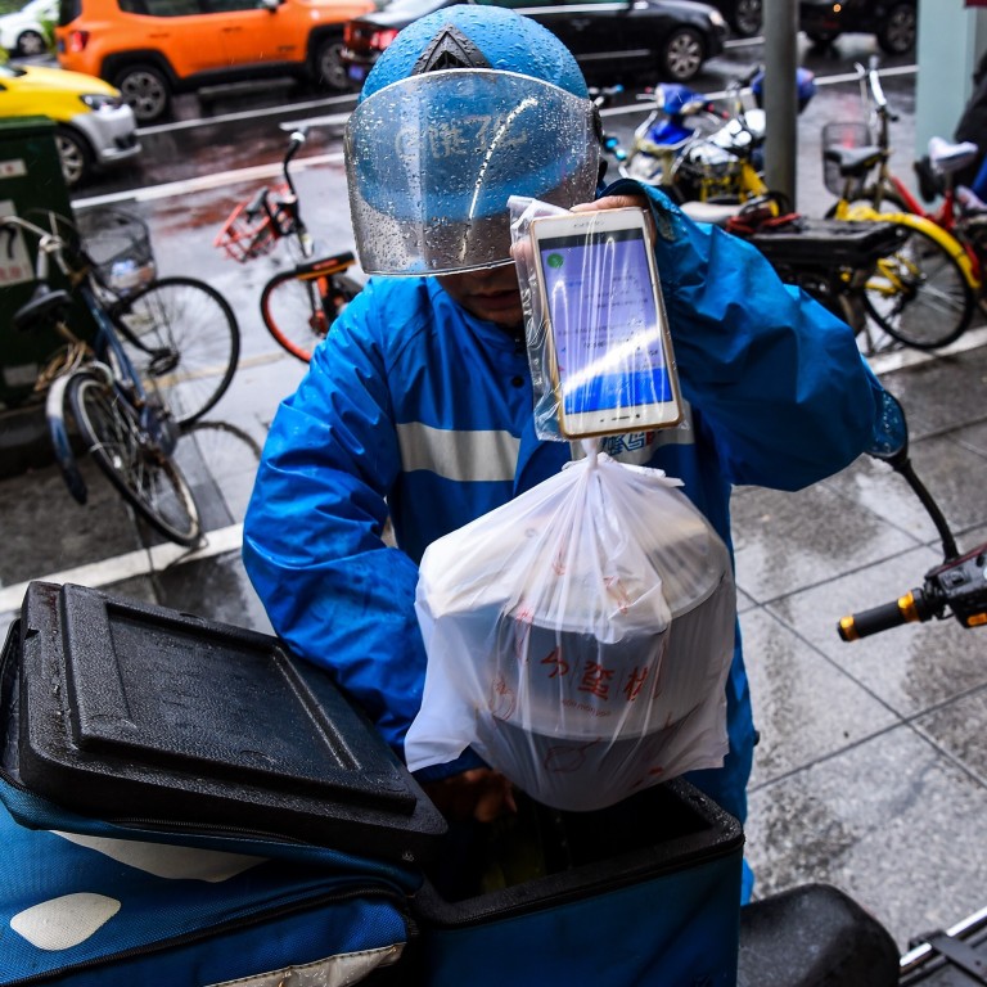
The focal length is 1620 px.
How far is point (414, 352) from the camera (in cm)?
163.3
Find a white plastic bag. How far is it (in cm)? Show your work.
Position in the image: (580, 638)
Opposite edges: (497, 769), (677, 481)
Span in the image = √((677 - 497)² + (769 - 481)²) = 340 px
Physical span ≈ 28.7 cm
Depth = focal length · physical span / span in the image = 1620 · 28.7 / 340 = 136.7 cm
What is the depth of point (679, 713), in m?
1.395
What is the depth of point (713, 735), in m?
1.452
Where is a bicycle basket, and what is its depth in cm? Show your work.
Position in the image: (117, 249)
Opposite edges: (94, 210), (140, 287)
Span in the image = √((140 - 94)² + (287 - 210)²) = 90 px
Physical span ≈ 24.8 cm
Depth = focal length · physical span / span in the image = 1620 · 24.8 / 90 = 446.4 cm
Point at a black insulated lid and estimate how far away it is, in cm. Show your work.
Position in the image: (202, 729)
Opposite edges: (21, 659), (441, 821)
Span in the image = √((441 - 21)² + (821 - 659)²) = 450 px
Physical span ≈ 35.2 cm
Depth = focal length · physical span / span in the image = 1620 · 35.2 / 450 = 126.7 cm
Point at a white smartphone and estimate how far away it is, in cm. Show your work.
Position in the image: (605, 324)
Opposite edges: (582, 213), (626, 429)
Span in the image = √((626 - 582)² + (429 - 213)²) = 220 px
Physical span ≈ 17.3 cm
Depth = focal length · physical span / span in the image = 1620 · 17.3 / 220 = 127.4 cm
